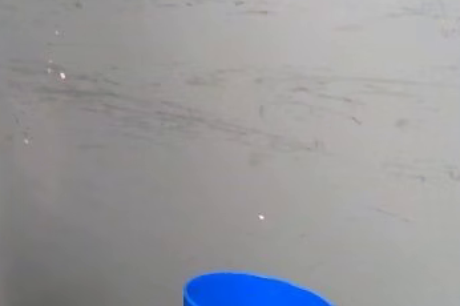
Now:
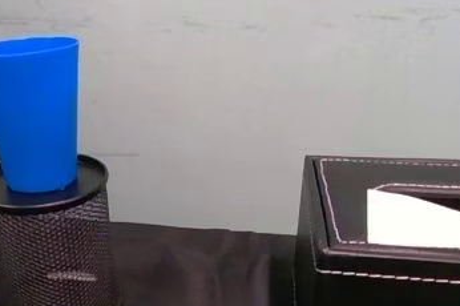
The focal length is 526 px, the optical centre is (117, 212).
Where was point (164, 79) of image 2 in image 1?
[402, 233]
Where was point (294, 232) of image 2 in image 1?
out of view
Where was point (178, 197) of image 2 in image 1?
out of view
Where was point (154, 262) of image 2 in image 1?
out of view
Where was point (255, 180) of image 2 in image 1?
out of view
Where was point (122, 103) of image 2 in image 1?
[340, 245]
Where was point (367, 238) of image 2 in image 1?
out of view
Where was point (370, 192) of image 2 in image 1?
out of view
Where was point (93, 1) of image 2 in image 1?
[330, 125]
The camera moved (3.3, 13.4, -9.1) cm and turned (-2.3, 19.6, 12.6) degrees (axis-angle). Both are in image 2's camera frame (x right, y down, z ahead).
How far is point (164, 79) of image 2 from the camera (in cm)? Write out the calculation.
Match in image 1: (402, 233)
Lens distortion: small
With the camera's turn undone = (402, 233) rotated by (2.3, -19.6, -12.6) degrees = (196, 173)
Shift in y = 173 - 79 = 94 px
Pixels from centre = 173 - 212 = -39 px
Depth = (focal length · move down - pixels from centre · move ahead) / shift = (526 · 13.4 - (-39) · (-9.1)) / 94 = (7048.4 - 354.9) / 94 = 6693.5 / 94 = 71.2 cm
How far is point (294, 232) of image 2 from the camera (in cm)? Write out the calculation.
Match in image 1: out of view, so can't triangulate
Depth ≈ 77.5 cm
